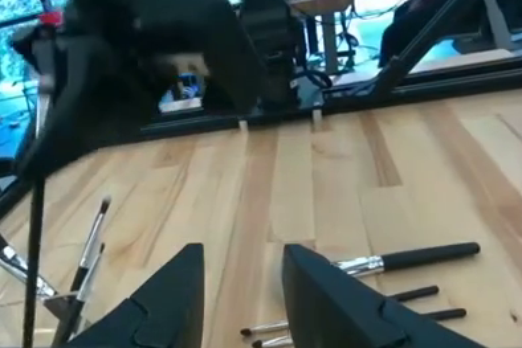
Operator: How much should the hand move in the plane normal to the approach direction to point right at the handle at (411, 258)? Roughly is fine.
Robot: 15 centimetres right; 11 centimetres down
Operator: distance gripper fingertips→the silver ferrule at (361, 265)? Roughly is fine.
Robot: 26 centimetres
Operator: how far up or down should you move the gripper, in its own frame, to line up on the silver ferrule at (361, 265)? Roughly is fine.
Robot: 12 centimetres down
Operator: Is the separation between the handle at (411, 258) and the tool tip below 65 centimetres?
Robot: yes
